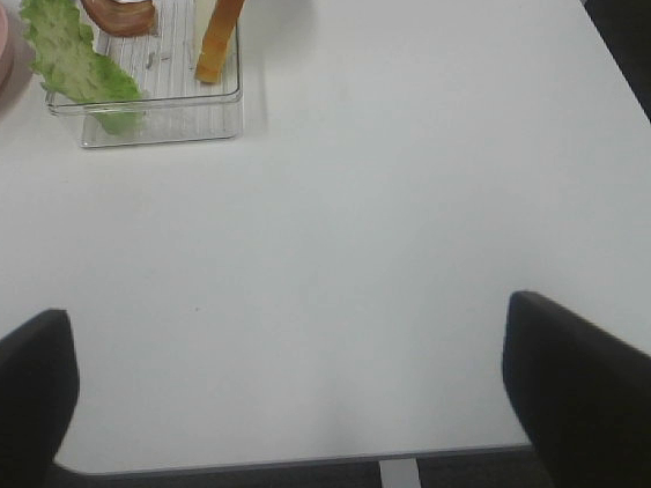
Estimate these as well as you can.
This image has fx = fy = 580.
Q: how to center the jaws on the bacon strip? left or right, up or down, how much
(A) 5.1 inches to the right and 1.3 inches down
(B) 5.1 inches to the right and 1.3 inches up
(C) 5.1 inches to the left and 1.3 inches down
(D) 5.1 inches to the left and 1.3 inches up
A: D
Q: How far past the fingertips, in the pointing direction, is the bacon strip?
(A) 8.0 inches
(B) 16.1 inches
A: B
